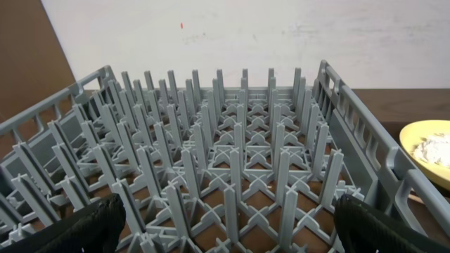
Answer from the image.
How far off are the gripper fingertips from the plate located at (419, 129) (mm)? Answer in JSON.
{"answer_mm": 435}
